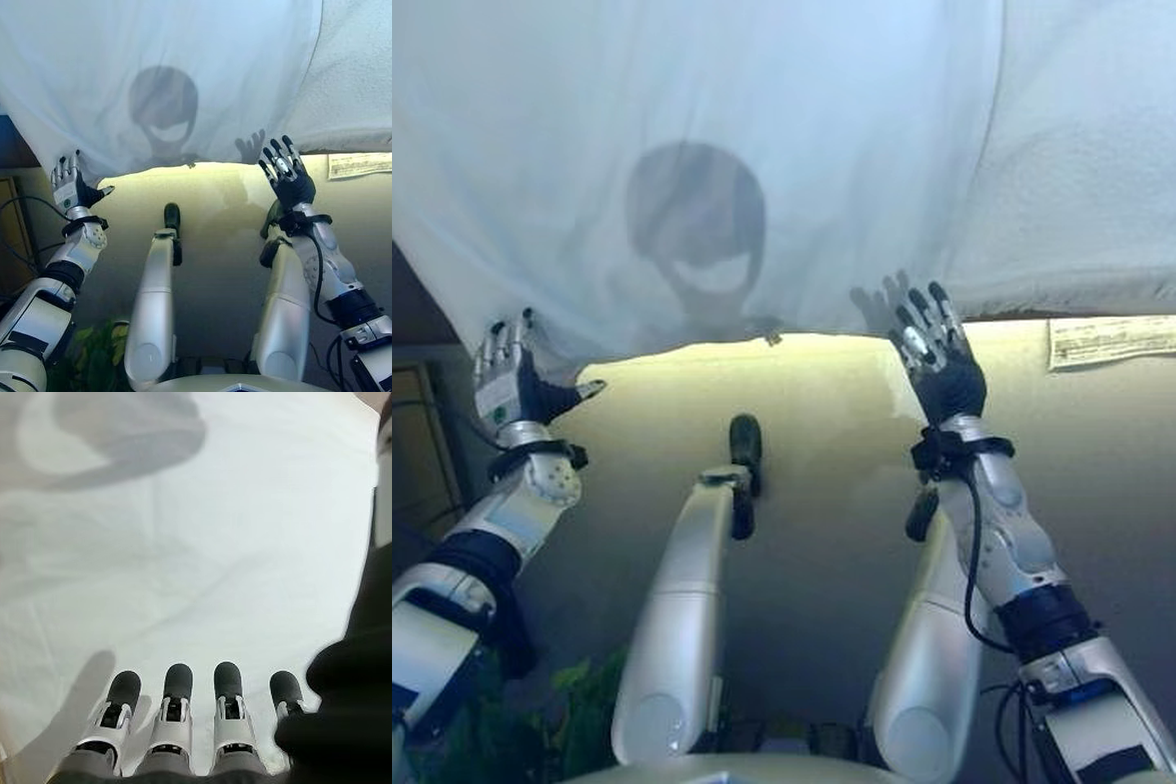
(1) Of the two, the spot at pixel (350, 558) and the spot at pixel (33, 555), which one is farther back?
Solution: spot at pixel (350, 558)
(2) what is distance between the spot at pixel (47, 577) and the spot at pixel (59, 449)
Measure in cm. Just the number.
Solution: 11.3
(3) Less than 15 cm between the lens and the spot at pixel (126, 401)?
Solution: no
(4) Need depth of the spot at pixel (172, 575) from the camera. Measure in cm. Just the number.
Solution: 29.9
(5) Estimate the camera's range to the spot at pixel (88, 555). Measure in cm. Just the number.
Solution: 29.5
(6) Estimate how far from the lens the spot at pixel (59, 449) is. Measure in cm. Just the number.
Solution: 30.6
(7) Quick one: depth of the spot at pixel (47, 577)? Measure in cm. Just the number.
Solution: 29.0
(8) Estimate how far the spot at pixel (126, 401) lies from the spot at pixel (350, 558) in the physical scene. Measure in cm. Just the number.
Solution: 26.2
